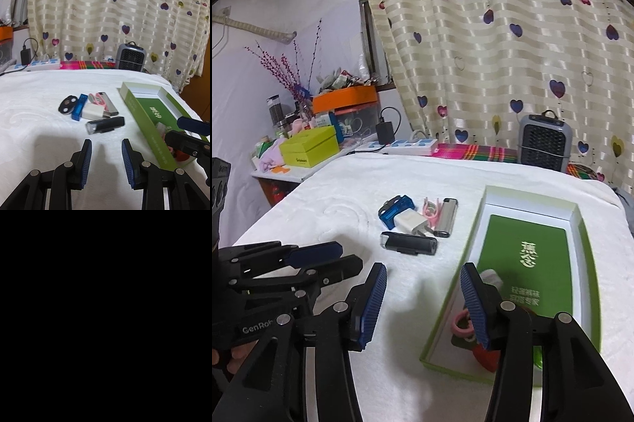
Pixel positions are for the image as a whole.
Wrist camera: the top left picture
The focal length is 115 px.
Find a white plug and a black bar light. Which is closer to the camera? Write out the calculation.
White plug: at (92, 111), depth: about 21.4 cm
Black bar light: at (105, 124), depth: about 19.2 cm
Depths: 19.2 < 21.4
Closer to the camera: black bar light
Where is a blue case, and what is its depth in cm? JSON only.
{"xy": [79, 107], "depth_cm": 21.3}
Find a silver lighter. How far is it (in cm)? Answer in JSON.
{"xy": [108, 103], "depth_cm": 26.0}
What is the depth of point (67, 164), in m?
0.076
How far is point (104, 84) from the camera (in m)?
0.327
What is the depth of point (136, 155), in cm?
8.9
